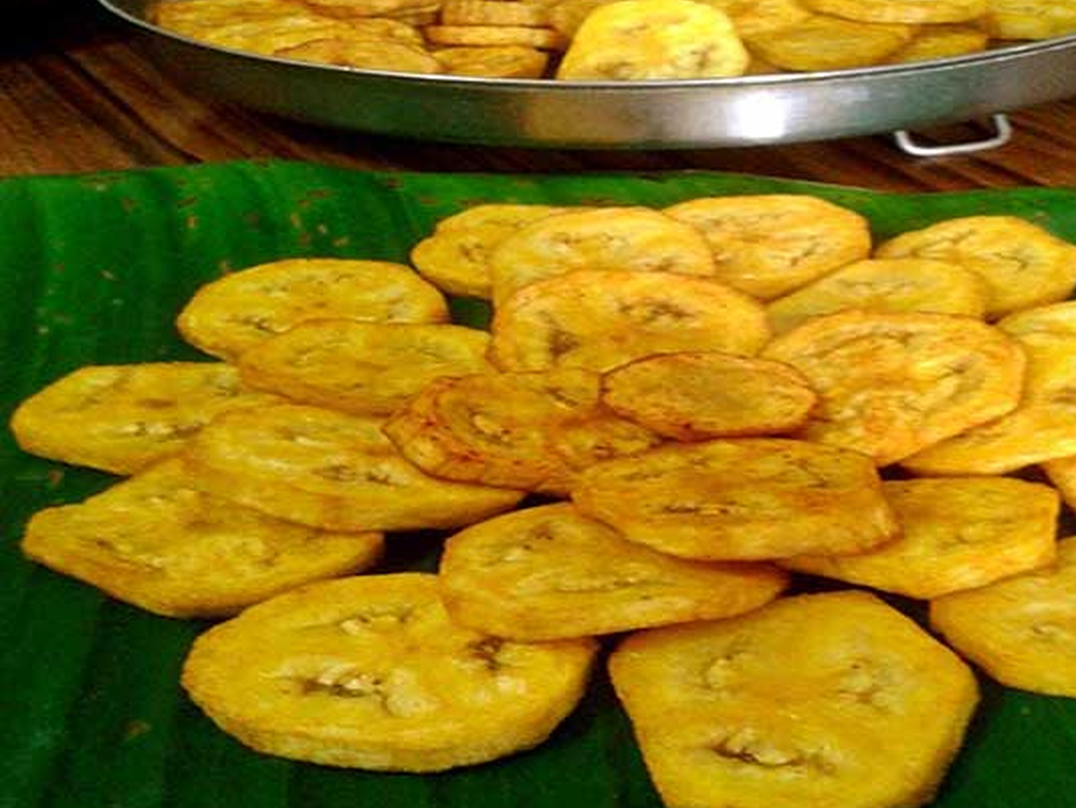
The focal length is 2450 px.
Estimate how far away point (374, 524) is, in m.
0.27
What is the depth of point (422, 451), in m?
0.27
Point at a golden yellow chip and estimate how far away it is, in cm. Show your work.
Position in the image: (380, 679)
Edges: (186, 663), (582, 691)
Size in pixels = √((582 - 186)² + (691 - 663)²) = 397 px
Physical size ≈ 4.0 cm
Depth = focal length × physical size / size in pixels = 2450 × 4.0 / 397 = 24.7 cm
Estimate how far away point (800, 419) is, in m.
0.28
